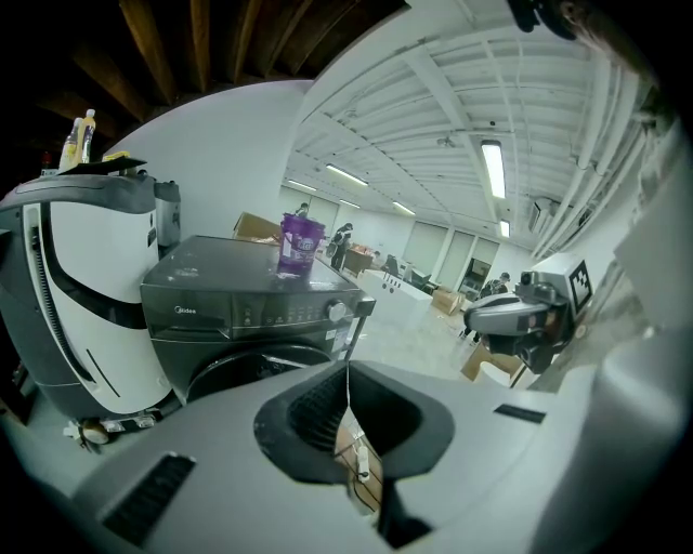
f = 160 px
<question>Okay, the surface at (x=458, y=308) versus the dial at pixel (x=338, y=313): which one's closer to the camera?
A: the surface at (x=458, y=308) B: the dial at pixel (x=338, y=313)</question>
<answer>B</answer>
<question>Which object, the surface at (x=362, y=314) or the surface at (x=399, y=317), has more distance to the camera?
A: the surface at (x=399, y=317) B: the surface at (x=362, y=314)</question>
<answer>A</answer>
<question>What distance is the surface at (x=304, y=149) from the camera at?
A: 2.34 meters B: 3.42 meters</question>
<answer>B</answer>
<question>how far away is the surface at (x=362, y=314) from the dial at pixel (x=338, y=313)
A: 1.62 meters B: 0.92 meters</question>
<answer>B</answer>
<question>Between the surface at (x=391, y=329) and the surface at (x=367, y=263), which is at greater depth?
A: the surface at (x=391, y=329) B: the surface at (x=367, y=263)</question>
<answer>B</answer>
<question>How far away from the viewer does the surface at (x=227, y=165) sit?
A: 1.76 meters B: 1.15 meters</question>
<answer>B</answer>
